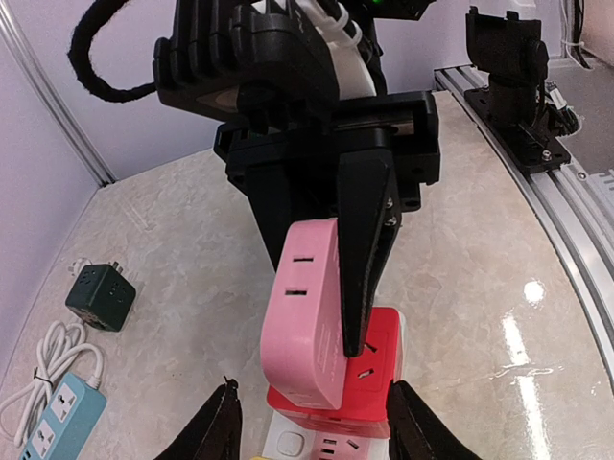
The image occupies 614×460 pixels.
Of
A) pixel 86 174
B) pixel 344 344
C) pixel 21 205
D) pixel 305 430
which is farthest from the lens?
pixel 86 174

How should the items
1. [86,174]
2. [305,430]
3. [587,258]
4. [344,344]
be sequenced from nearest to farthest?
1. [344,344]
2. [305,430]
3. [587,258]
4. [86,174]

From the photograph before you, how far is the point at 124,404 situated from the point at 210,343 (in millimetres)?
112

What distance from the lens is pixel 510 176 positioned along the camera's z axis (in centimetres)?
31.5

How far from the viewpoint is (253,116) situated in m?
0.093

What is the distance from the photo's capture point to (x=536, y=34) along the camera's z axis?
0.251 m

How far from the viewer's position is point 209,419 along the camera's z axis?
7.2cm

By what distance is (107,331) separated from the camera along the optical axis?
0.334 meters

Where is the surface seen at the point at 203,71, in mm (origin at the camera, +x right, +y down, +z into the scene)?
(-21, -32, 61)

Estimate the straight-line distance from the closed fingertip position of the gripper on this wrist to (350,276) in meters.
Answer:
0.045

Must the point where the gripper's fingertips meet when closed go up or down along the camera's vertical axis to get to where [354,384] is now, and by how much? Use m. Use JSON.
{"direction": "down", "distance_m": 0.019}

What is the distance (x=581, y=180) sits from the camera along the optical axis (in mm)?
273

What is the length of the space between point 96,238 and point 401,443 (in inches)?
22.02

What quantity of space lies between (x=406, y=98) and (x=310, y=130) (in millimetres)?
40

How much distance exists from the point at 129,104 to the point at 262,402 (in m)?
0.606

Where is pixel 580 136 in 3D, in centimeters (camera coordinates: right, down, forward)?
(33.9, -11.7, 31.4)

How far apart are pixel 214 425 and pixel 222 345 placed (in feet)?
0.748

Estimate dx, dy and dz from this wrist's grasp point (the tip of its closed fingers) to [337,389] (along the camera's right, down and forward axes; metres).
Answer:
(0.009, 0.007, 0.019)

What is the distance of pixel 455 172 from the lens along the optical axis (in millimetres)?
346

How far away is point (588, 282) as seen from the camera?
0.210 meters

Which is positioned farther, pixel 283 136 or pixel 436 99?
pixel 436 99

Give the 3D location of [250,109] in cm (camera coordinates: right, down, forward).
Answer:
(-1.5, -3.3, 8.7)

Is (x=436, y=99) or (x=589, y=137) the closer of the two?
(x=589, y=137)

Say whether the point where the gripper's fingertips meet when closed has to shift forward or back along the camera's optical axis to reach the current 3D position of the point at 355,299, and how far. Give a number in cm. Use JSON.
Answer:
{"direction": "forward", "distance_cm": 2.6}

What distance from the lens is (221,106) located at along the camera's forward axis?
0.079 metres

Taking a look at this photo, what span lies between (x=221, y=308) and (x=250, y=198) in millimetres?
207

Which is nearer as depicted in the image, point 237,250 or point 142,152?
point 237,250
